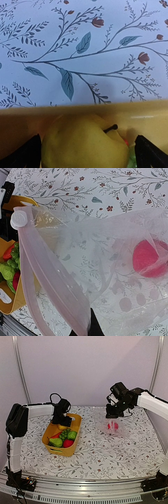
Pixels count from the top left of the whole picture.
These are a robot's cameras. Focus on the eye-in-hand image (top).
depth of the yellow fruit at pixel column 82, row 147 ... 0.076 m
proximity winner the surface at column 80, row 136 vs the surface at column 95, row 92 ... the surface at column 80, row 136
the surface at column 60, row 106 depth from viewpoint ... 0.143 m
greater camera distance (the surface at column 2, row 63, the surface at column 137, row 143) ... the surface at column 2, row 63
